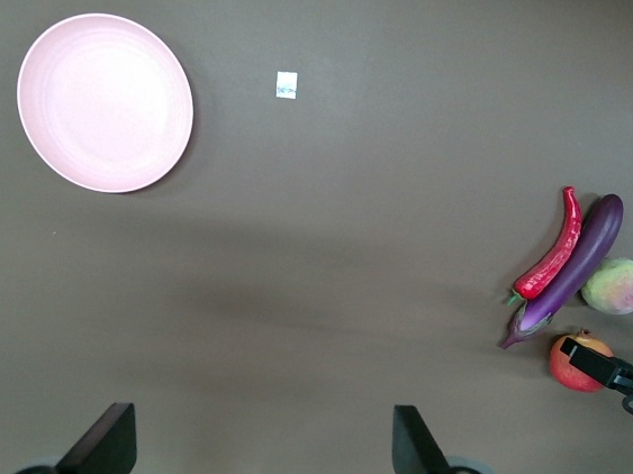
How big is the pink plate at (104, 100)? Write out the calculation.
Real size ~ 20.2 cm
Edges: (45, 162), (165, 43)
Apparent size = sqrt((165 - 45)**2 + (162 - 43)**2) = 169 px
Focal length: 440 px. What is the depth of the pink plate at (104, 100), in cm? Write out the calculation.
Distance = focal length * real size / apparent size = 440 * 20.2 / 169 = 52.6 cm
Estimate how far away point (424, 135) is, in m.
0.553
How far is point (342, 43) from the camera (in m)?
0.522
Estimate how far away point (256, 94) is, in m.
0.532
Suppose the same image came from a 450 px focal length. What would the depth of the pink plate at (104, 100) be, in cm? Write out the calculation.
Distance = focal length * real size / apparent size = 450 * 20.2 / 169 = 53.8 cm
